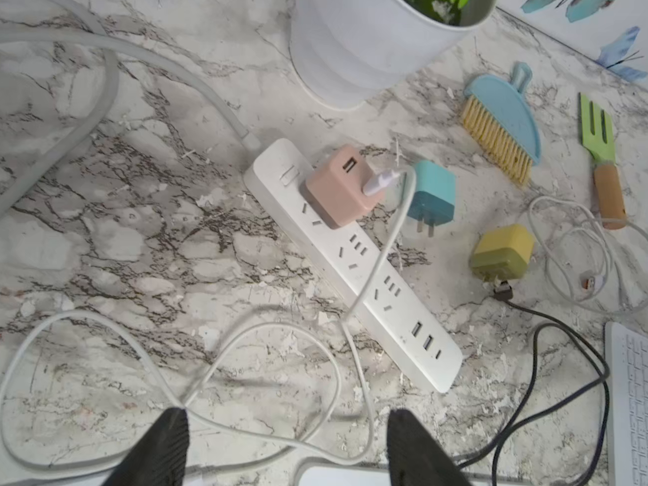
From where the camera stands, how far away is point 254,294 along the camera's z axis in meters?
0.243

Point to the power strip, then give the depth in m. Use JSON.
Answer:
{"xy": [354, 264], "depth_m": 0.257}

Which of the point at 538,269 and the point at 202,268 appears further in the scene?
the point at 538,269

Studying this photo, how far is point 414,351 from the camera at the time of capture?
10.54 inches

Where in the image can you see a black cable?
[603,377]

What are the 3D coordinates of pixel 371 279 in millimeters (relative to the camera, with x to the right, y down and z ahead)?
(34, 26, 260)

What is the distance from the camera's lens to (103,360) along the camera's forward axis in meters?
0.191

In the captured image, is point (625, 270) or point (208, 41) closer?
point (208, 41)

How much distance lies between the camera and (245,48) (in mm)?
273

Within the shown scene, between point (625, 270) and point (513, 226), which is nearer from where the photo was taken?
point (513, 226)

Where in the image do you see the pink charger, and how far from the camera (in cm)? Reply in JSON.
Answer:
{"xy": [341, 186], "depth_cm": 20.9}

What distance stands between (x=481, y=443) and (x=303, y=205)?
0.255 m

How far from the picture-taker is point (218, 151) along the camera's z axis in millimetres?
247

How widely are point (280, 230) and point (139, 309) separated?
0.368ft

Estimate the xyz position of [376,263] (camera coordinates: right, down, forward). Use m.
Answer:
(0.038, 0.014, 0.264)

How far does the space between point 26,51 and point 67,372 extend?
0.195 m

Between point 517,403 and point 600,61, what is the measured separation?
0.560 m

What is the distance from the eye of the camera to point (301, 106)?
0.290m

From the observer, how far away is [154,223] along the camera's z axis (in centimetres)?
21.7

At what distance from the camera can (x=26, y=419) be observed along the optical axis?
16.9 centimetres
